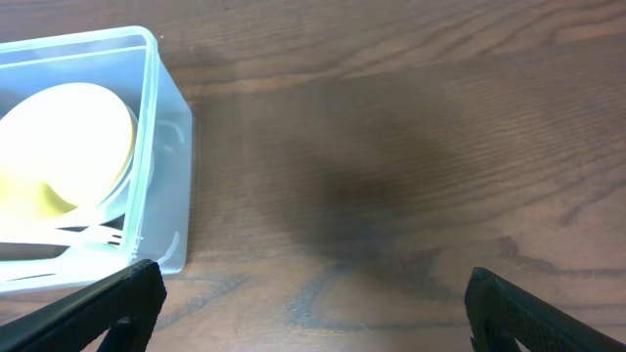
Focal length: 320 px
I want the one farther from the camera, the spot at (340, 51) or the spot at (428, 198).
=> the spot at (340, 51)
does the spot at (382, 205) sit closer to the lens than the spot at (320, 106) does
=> yes
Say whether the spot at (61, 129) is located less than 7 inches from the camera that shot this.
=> no
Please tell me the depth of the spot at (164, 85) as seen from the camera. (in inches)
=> around 10.1 inches
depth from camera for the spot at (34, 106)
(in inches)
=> around 9.9 inches
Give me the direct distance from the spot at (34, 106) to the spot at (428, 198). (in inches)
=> around 13.0 inches
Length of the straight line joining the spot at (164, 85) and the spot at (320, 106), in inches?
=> around 5.6 inches
